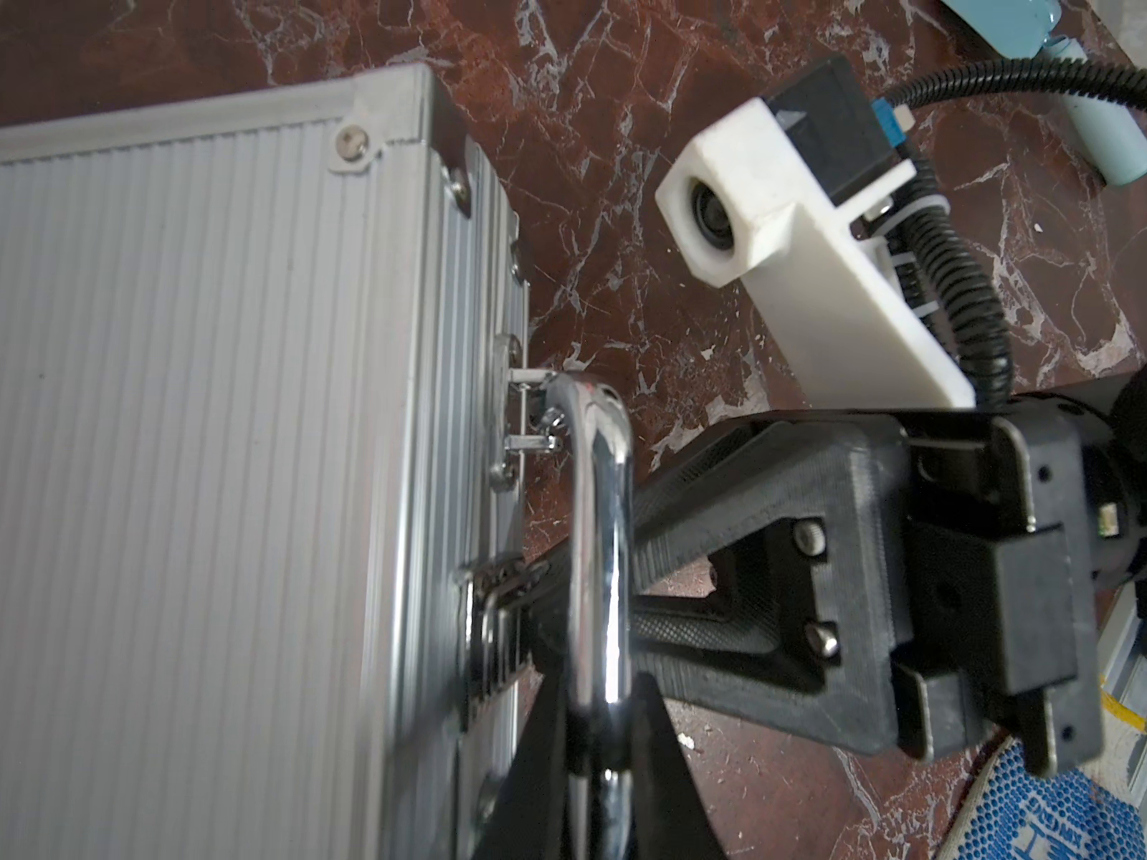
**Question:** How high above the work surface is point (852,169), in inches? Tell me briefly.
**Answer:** Point (852,169) is 5.4 inches above the work surface.

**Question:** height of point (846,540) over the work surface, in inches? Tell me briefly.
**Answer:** Measured up from the work surface, point (846,540) is at 5.4 inches.

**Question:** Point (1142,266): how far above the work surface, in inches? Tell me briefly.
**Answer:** Point (1142,266) is 0.0 inches above the work surface.

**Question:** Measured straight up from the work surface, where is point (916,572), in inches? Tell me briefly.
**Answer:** Point (916,572) is 5.5 inches above the work surface.

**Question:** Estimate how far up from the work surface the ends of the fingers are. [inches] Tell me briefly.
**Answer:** The fingertips are 4.9 inches off the work surface.

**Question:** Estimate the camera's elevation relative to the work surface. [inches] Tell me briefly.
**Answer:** The lens's height over the work surface is 8.8 inches.

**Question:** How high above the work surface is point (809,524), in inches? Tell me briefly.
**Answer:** Relative to the work surface, the height of point (809,524) is 5.3 inches.

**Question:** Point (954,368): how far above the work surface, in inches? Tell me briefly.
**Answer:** Relative to the work surface, the height of point (954,368) is 5.5 inches.

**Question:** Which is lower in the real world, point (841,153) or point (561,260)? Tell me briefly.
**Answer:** The one that's lower is point (561,260).

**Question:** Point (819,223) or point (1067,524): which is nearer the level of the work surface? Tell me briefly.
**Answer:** The one that's lower is point (819,223).

